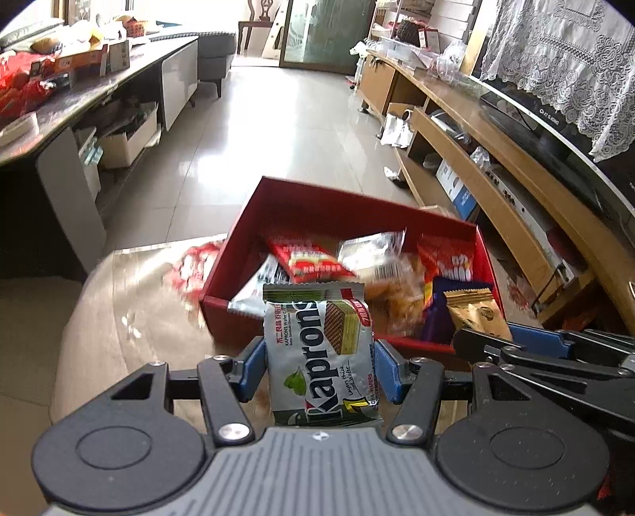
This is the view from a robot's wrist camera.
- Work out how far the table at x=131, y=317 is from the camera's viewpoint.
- 259 mm.
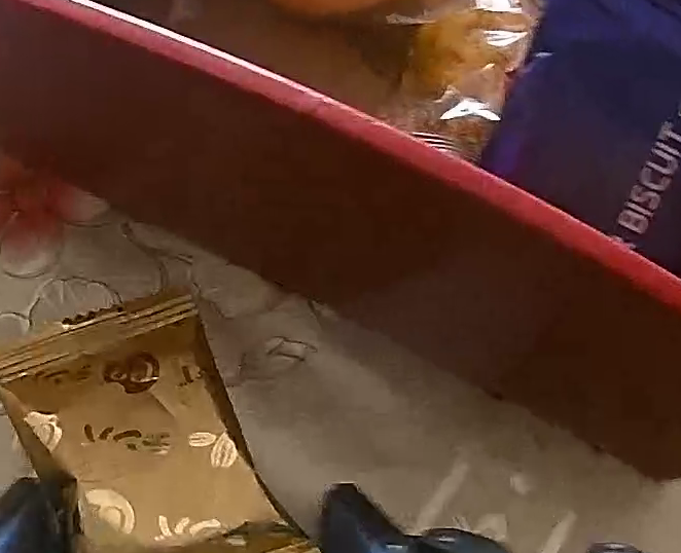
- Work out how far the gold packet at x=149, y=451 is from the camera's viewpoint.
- 131 mm.
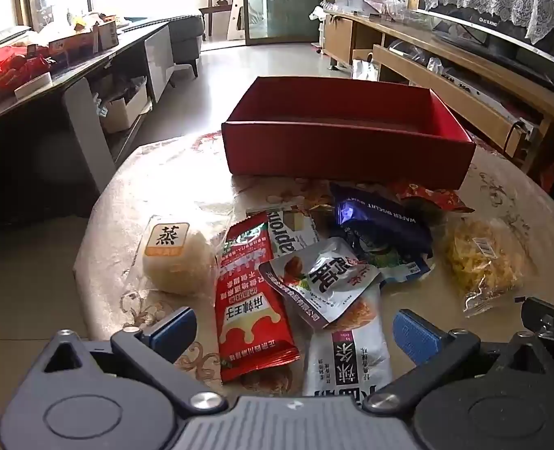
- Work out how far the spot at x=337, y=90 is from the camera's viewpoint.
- 429 mm.
